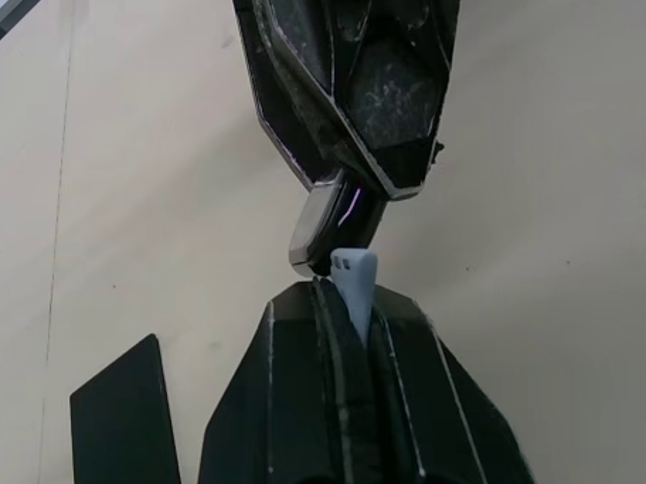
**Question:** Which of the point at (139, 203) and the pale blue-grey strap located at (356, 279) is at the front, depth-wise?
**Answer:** pale blue-grey strap located at (356, 279)

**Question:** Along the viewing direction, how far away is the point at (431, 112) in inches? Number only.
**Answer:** 3.3

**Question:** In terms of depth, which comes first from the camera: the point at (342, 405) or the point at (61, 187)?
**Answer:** point at (342, 405)

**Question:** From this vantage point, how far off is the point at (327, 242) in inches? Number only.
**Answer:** 3.5

